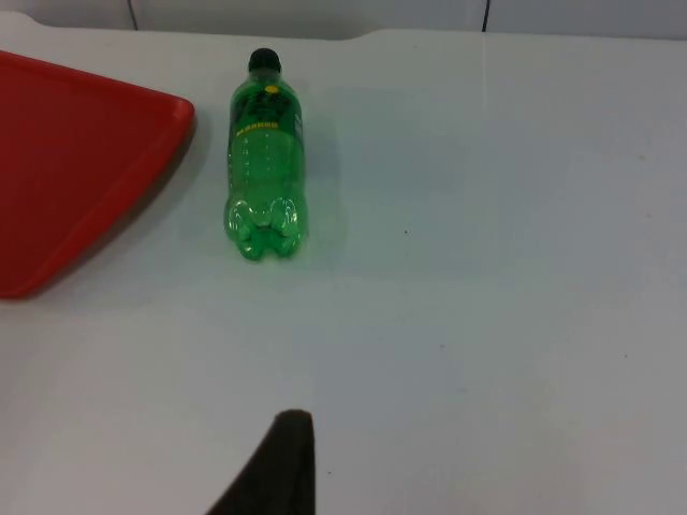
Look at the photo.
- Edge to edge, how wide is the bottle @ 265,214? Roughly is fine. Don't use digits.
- Six centimetres
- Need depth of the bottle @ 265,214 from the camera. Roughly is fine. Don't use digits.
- Forty-eight centimetres
